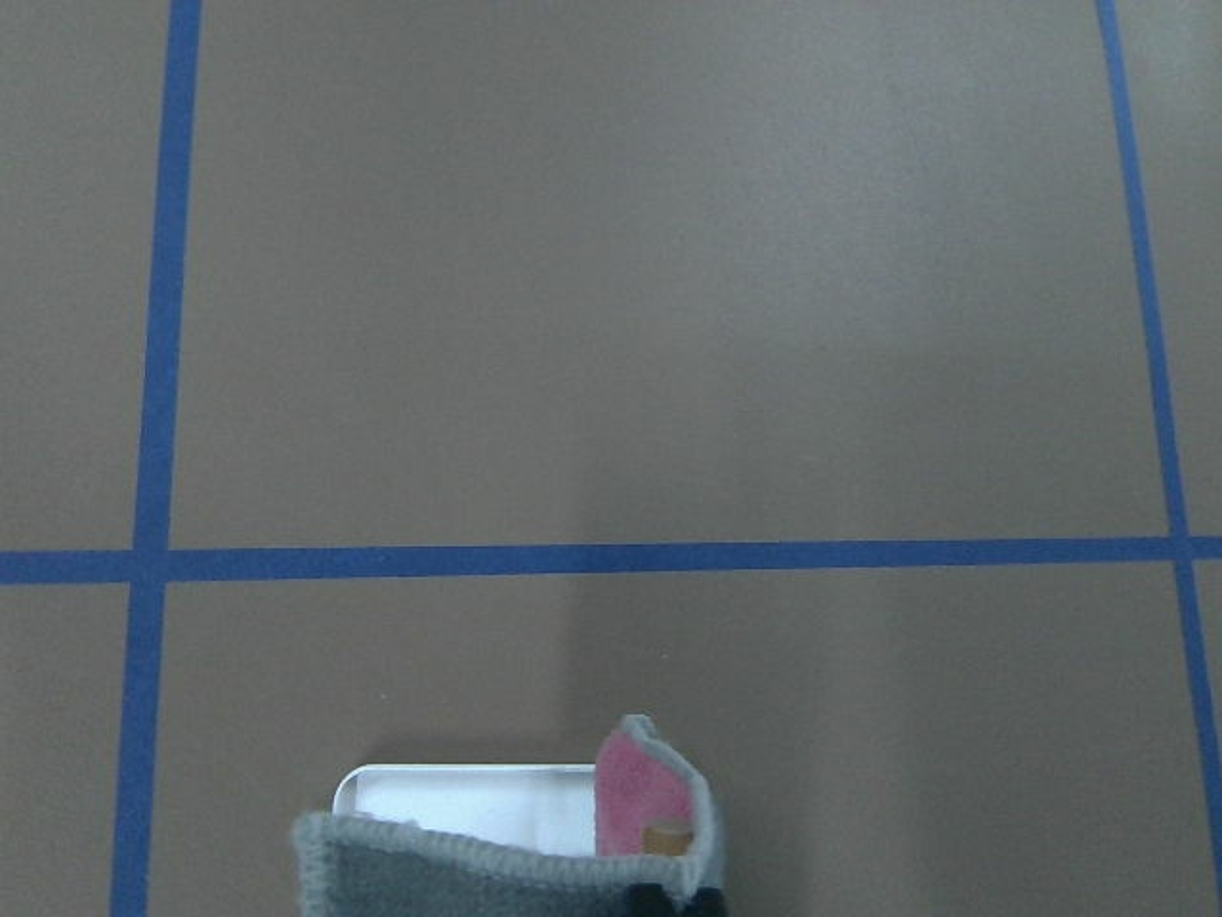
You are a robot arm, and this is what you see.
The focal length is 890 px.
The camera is 306 mm above the table.
